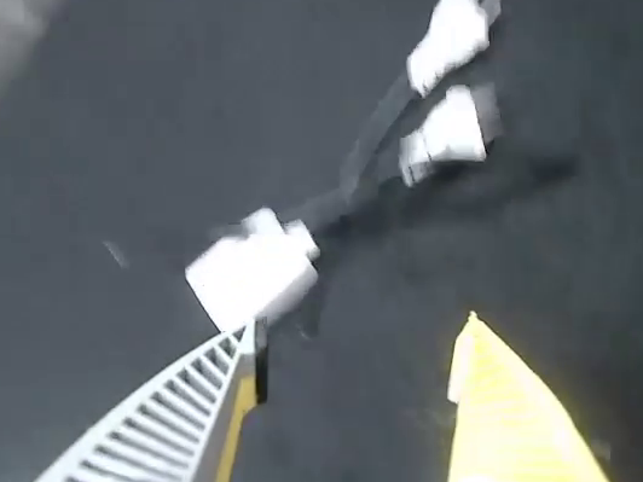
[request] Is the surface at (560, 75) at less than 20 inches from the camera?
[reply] yep
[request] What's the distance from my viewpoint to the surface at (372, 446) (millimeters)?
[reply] Somewhere near 216 millimeters.
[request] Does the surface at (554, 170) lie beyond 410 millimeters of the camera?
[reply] nope
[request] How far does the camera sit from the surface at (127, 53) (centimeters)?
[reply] Somewhere near 30.8 centimeters.
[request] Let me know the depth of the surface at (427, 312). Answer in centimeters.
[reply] Its depth is about 22.8 centimeters.
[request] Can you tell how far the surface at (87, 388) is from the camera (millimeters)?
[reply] The camera is 248 millimeters from the surface at (87, 388).
